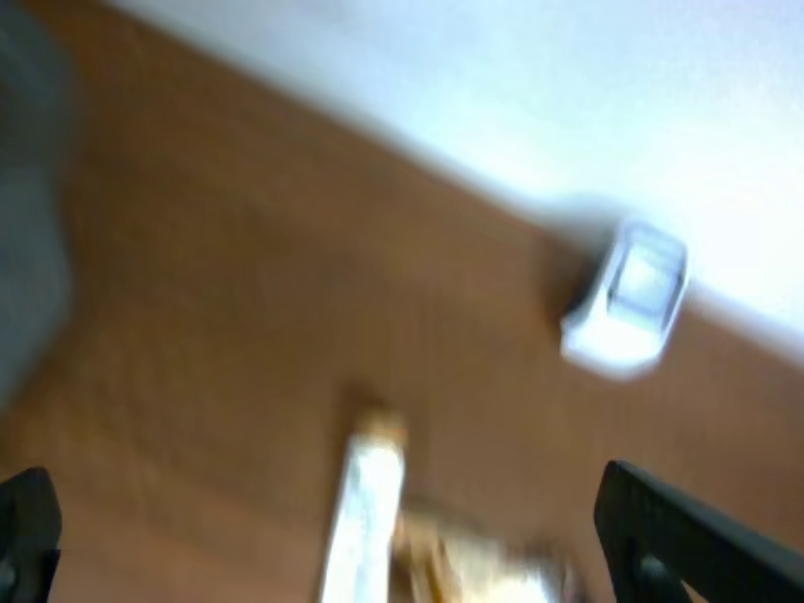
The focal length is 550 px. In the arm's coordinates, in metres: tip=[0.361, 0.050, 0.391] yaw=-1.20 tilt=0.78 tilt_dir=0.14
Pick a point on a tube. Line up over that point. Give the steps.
Tube: at (364, 501)
Spot straight below the gripper: (226, 473)
Gap right in the image ≈ 0.113 m
Gap up in the image ≈ -0.021 m
Image right, in the arm's axes = (cos(yaw), sin(yaw)) = (cos(-1.20), sin(-1.20)) = (0.362, -0.932)
Image up, in the arm's axes = (-sin(yaw), cos(yaw)) = (0.932, 0.362)
Move = gap right × image right + gap up × image up = 0.113 × (0.362, -0.932) + (-0.021) × (0.932, 0.362) = (0.021, -0.113) m
Target = tip + move = (0.361, 0.050) + (0.021, -0.113) = (0.382, -0.063) m
Distance to move = √(0.021² + (-0.113)²) = 0.115 m
Lined up already (within 0.02 m)? 0.115 ≥ 0.02, so no
